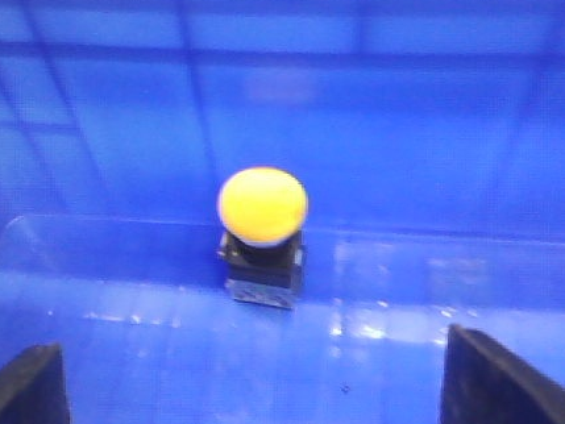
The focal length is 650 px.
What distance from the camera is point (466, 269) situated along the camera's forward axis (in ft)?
1.145

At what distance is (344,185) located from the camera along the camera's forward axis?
0.329 meters

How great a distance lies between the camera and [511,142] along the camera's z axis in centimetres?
29.5

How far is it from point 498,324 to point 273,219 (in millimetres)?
133

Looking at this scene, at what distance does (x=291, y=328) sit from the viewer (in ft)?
1.096

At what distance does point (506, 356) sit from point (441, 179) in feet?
0.731

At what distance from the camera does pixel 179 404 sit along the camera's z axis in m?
0.314

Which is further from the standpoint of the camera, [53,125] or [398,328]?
[398,328]

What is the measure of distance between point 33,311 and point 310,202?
0.523 feet

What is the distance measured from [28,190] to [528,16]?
0.867 feet

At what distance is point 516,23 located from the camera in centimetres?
24.4

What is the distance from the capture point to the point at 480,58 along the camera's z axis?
258 millimetres

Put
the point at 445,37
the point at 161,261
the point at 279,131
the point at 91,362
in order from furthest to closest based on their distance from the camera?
the point at 161,261, the point at 91,362, the point at 279,131, the point at 445,37

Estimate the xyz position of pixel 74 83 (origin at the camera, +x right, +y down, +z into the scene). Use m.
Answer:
(-0.093, -0.058, 0.286)

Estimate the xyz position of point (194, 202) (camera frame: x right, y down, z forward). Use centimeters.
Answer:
(-4.8, -0.5, 35.2)

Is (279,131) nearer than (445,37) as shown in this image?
No

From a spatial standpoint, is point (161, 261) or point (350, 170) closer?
point (350, 170)

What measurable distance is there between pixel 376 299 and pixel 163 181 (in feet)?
0.417

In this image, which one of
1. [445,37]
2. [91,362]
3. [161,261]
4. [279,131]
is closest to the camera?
[445,37]

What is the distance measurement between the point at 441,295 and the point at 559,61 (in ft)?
0.438

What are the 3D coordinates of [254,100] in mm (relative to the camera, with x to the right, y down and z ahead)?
(-12, -49, 285)

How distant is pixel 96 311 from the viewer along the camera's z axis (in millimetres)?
342

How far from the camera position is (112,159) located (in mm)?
329
